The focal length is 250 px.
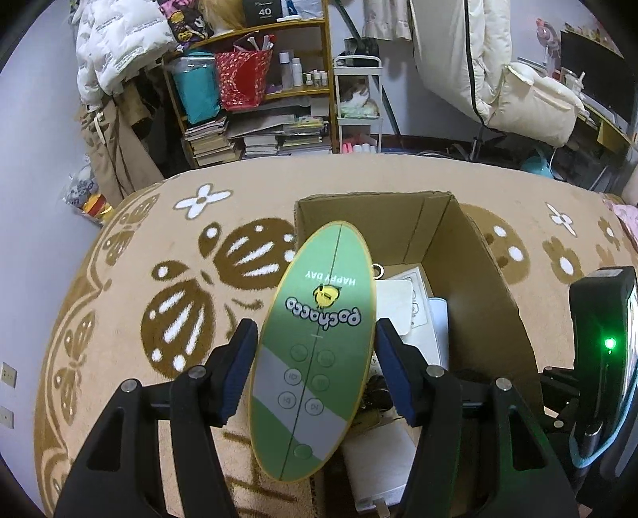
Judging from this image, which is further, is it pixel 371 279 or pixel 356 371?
pixel 371 279

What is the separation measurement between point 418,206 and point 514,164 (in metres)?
1.475

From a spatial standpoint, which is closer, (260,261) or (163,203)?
(260,261)

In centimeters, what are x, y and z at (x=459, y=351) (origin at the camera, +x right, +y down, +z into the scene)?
(13.9, 8.8, 19.6)

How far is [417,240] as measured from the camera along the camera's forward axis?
24.6 cm

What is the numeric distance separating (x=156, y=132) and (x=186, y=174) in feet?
2.580

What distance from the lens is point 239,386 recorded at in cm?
8.3

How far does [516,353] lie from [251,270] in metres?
0.284

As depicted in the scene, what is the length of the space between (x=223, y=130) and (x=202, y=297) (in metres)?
0.942

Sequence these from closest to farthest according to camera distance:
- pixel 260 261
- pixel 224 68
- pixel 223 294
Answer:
pixel 223 294 → pixel 260 261 → pixel 224 68

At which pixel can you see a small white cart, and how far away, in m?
(359, 104), 0.905 m

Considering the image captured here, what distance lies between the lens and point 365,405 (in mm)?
173

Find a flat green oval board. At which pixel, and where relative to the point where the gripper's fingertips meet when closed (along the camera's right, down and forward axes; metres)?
[319,287], offset (0.002, -0.021, -0.005)

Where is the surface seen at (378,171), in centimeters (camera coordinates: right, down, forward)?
(11.3, -15.9, 41.3)

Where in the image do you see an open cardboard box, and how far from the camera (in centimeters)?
[470,271], 18.0 centimeters

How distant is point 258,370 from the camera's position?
0.106 m

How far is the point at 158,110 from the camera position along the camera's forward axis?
85.4 cm

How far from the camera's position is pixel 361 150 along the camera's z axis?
1.095 meters

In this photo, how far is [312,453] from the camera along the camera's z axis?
8.8cm

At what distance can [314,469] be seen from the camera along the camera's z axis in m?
0.085
